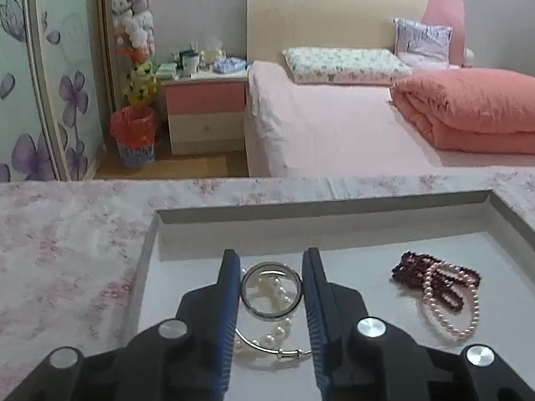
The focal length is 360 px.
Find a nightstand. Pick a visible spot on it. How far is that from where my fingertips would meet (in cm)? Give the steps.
Where the fingertips would meet: at (271, 266), depth: about 13.1 cm
Nightstand: at (206, 106), depth: about 191.8 cm
Forward = object depth - fingertip depth = 191.8 - 13.1 = 178.7 cm
Right of the fingertips: about -35.5 cm
Down from the fingertips: about -39.4 cm
Distance = sqrt(forward^2 + right^2 + down^2) = sqrt(178.7^2 + (-35.5)^2 + (-39.4)^2) = 186.4 cm
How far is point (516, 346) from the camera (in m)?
0.195
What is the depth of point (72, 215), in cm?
32.7
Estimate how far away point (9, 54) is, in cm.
100.9
